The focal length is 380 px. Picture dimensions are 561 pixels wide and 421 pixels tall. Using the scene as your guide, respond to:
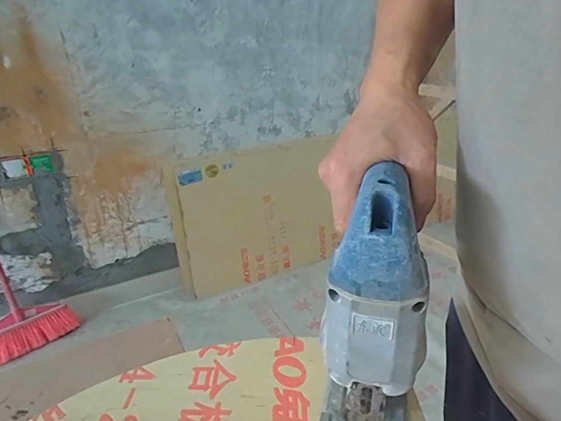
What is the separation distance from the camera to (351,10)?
5.703ft

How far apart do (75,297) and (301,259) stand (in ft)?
3.301

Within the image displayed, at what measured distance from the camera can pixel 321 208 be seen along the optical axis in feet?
6.310

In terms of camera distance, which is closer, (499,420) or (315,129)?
(499,420)

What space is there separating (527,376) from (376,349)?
0.612 feet

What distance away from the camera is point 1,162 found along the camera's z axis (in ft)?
4.069

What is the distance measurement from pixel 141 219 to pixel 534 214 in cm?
156.2

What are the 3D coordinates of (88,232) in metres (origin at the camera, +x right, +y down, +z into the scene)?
(-0.762, 0.088, 1.501)

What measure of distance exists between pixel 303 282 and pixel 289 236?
0.751ft

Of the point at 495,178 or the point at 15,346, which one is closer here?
the point at 495,178

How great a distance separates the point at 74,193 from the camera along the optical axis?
4.673 ft

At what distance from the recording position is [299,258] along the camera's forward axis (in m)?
1.876

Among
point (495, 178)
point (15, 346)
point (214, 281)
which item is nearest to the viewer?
point (495, 178)

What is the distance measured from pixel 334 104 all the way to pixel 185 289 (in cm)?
113.3

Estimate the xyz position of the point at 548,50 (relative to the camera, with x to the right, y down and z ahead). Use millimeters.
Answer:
(129, -77, 184)

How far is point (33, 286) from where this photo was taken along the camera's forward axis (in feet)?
4.775

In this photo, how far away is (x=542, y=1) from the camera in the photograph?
0.596ft

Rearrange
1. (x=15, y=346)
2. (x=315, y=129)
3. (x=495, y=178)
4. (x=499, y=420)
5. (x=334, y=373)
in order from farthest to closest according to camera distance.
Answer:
(x=315, y=129) → (x=15, y=346) → (x=499, y=420) → (x=334, y=373) → (x=495, y=178)

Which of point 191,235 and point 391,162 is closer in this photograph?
point 391,162

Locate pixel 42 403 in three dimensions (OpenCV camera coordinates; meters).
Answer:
(-0.220, 0.178, 0.349)

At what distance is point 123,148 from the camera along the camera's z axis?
1.446 meters

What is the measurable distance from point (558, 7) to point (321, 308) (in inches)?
61.04

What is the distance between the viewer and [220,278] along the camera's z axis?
1.699 meters
